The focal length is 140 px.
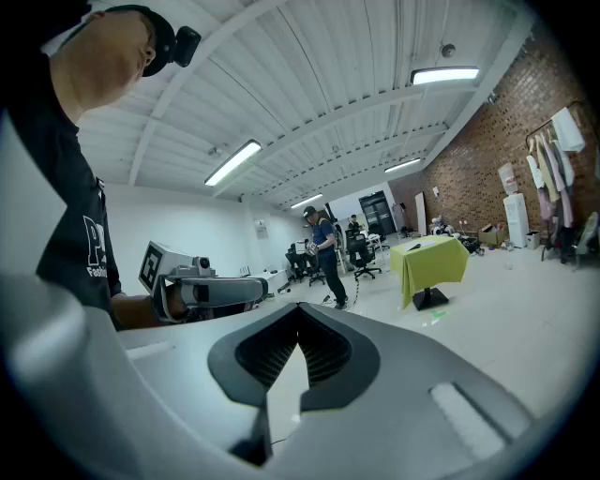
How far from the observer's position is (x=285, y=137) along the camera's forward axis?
206.6cm

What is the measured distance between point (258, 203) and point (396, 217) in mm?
6275

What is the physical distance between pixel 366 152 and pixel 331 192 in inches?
84.60

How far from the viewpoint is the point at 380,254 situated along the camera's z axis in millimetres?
4404

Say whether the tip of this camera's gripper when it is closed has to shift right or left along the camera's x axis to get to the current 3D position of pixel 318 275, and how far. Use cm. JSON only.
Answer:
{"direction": "right", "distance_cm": 50.9}

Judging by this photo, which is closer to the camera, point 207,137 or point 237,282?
point 237,282

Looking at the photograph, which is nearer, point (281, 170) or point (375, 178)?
point (281, 170)

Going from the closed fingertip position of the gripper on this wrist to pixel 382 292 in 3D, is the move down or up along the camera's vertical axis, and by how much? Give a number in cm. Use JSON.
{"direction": "down", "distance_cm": 88.7}

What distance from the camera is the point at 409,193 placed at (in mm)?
5658

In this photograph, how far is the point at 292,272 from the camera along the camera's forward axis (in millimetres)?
4626

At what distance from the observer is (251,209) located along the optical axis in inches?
149.66

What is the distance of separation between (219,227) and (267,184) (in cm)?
167.6

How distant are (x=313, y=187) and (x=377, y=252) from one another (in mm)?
3304

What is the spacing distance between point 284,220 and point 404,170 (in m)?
4.823

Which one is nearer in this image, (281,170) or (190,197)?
(190,197)

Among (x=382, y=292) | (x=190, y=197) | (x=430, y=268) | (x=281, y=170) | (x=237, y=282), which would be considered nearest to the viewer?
(x=237, y=282)

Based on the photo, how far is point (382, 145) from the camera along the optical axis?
275.2 centimetres

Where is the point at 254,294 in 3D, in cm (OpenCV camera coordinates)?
(-5.3, 7.0, 15.6)

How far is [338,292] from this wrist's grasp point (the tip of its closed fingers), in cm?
211.8

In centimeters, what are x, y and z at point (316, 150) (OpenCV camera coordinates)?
(34.7, -178.4, 271.9)

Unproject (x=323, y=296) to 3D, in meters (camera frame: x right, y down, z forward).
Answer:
(0.483, 1.233, 2.702)

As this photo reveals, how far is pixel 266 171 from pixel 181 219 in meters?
1.987

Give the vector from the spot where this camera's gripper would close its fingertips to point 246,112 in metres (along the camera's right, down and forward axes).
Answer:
(-0.692, -1.647, 1.340)

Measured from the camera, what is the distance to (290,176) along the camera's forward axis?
3.586 m

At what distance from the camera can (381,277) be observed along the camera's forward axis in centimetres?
261.7

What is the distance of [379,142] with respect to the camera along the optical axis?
108.38 inches

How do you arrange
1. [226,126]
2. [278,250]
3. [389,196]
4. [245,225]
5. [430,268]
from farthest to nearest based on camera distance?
[389,196], [278,250], [245,225], [226,126], [430,268]
